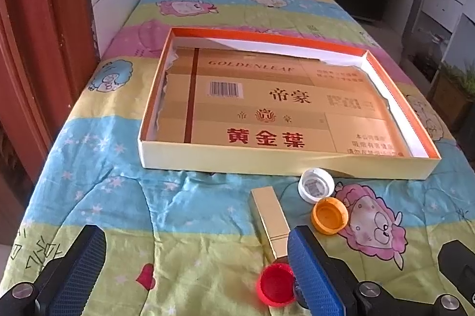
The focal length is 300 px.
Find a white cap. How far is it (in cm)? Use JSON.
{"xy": [316, 185], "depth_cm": 24.5}
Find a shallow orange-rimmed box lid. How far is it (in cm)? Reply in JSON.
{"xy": [289, 165], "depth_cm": 24.6}
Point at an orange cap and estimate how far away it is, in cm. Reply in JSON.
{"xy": [329, 215], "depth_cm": 22.4}
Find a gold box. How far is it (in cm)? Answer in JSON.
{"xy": [268, 218], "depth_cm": 21.1}
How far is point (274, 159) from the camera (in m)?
0.241
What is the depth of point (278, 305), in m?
0.173
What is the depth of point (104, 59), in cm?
40.0
